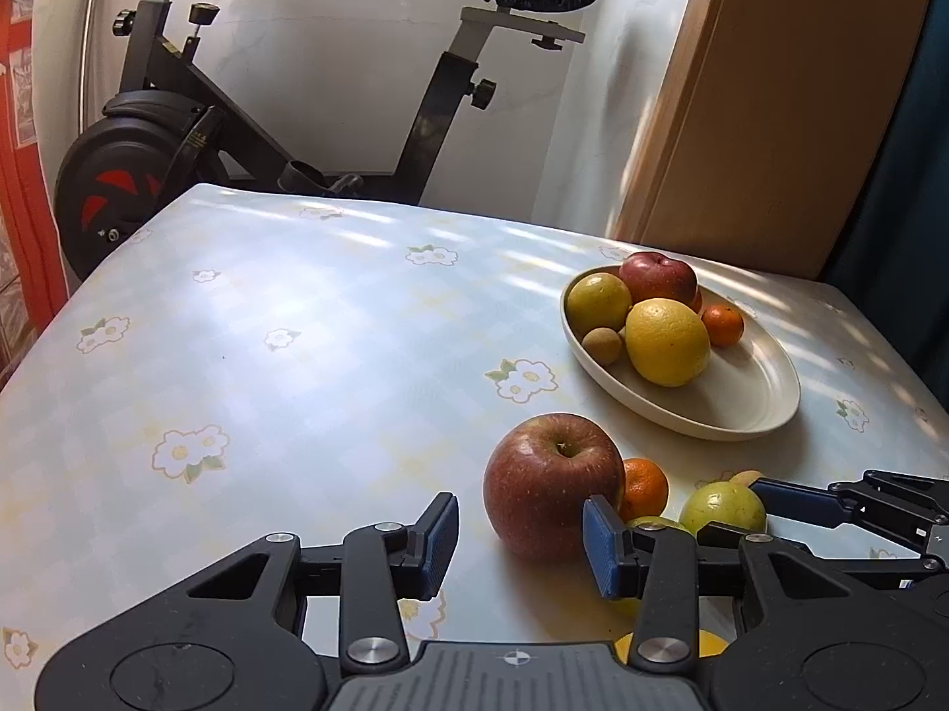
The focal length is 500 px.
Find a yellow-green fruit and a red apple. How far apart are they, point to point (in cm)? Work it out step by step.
Yellow-green fruit: at (668, 345), depth: about 30.1 cm
Red apple: at (540, 476), depth: about 19.2 cm
Difference in the image plane: about 10.5 cm
Depth difference = 30.1 - 19.2 = 10.9 cm
Total distance = sqrt(difference in the image plane^2 + depth difference^2) = sqrt(10.5^2 + 10.9^2) = 15.1 cm
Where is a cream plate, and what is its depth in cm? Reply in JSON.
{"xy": [745, 396], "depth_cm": 35.2}
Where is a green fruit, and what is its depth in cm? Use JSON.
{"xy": [726, 502], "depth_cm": 21.6}
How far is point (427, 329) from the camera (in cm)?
33.7
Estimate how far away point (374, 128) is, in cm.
95.8
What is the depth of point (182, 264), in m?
0.337
